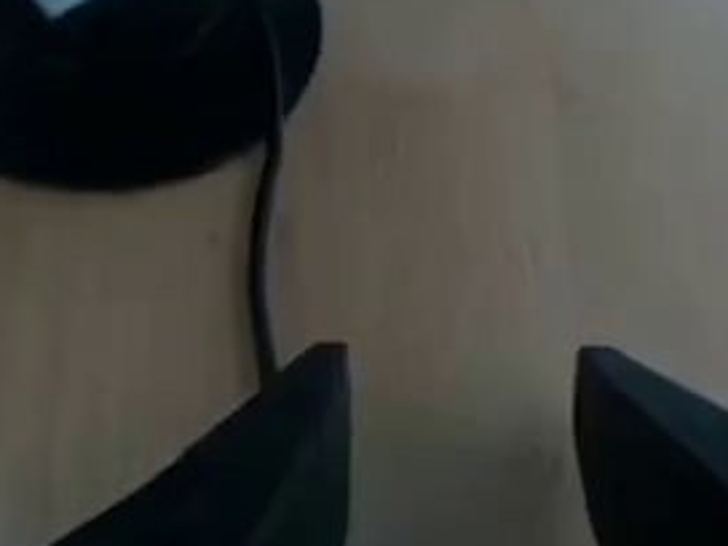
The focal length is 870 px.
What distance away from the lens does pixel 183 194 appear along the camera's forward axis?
12.1 centimetres

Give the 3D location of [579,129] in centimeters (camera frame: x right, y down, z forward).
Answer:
(3.4, -2.3, 13.6)

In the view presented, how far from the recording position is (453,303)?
118mm

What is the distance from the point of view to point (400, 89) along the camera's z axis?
13.5 cm

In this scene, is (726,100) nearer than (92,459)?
No

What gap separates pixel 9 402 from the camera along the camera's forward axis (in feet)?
0.341

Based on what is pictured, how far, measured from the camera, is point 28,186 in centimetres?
11.9

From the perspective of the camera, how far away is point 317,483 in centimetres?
8.3

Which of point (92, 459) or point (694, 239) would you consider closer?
point (92, 459)

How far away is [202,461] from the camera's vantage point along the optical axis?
0.074m

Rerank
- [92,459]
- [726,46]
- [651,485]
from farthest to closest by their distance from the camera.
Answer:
[726,46] > [92,459] > [651,485]

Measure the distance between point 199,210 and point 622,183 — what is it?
2.49 inches

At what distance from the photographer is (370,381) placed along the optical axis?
0.111 m

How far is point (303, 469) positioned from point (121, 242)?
53mm

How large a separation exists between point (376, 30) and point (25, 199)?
61mm

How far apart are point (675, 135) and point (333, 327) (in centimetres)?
6.6

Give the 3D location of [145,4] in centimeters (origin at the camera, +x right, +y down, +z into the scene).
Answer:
(-2.5, -3.1, 9.9)

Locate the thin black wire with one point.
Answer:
(260, 234)
